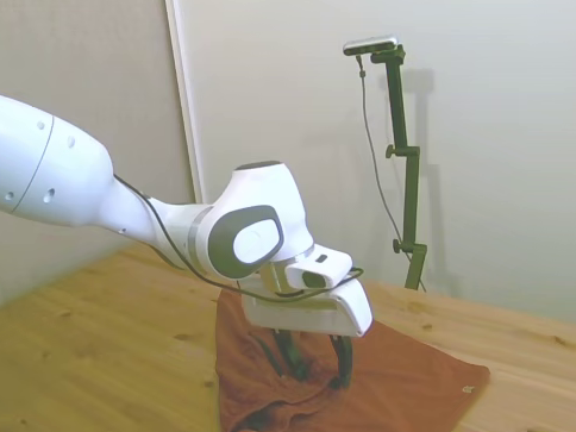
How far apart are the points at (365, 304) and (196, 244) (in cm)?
24.0
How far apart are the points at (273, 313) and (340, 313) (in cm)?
11.6
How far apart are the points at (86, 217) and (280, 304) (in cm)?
33.5
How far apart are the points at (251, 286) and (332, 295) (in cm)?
14.0
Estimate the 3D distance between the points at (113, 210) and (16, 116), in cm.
19.0
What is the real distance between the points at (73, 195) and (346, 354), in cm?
43.4
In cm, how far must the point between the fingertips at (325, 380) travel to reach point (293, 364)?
5.1
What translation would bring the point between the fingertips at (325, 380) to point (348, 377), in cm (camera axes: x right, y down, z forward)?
2.2, -2.2, -4.4
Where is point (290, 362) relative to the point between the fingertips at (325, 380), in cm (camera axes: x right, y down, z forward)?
-4.9, -2.0, 1.7
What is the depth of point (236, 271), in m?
0.576
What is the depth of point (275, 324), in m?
0.713
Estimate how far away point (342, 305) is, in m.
0.621
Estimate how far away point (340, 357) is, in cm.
66.4
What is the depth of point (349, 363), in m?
0.664
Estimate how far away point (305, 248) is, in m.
0.640
